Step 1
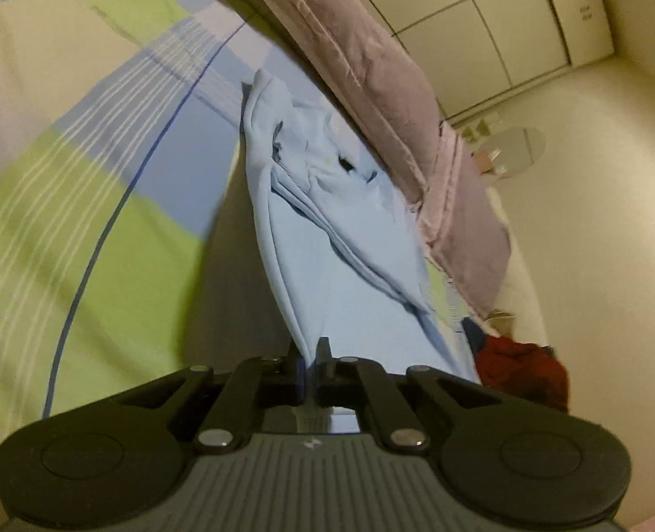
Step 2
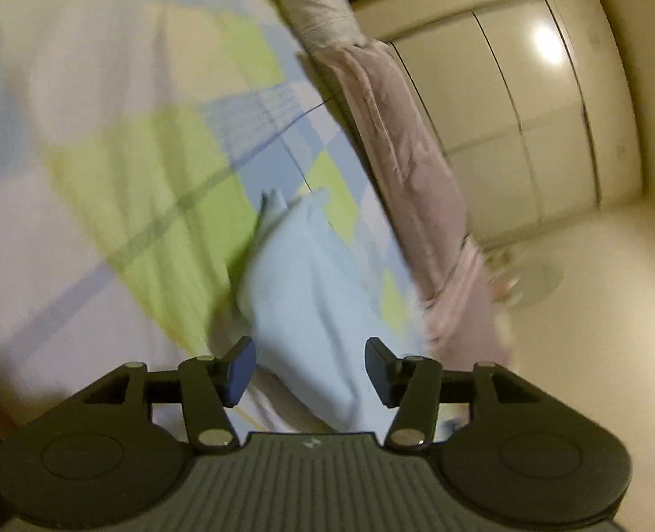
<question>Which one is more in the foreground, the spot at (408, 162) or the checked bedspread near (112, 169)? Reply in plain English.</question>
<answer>Between the spot at (408, 162) and the checked bedspread near (112, 169), the one closer to the camera is the checked bedspread near (112, 169).</answer>
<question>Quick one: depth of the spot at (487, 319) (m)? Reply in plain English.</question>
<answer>The z-distance from the camera to the spot at (487, 319) is 1.143 meters.</answer>
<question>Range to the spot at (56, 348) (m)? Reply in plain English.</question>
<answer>Looking through the camera, the spot at (56, 348) is about 0.105 meters away.</answer>
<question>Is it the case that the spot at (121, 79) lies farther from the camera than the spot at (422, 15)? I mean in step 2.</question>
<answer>No</answer>
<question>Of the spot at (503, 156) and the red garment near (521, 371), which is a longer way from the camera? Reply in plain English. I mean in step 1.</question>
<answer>Looking at the spot at (503, 156) and the red garment near (521, 371), the one further back is the spot at (503, 156).</answer>
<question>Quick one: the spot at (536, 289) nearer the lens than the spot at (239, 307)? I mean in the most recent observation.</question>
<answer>No</answer>
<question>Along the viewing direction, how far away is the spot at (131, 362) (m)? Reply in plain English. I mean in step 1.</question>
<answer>The depth at the spot at (131, 362) is 0.140 meters.</answer>
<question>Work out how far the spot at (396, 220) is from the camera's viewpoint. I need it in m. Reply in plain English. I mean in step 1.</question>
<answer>Seen from the camera, the spot at (396, 220) lies at a depth of 0.706 meters.</answer>
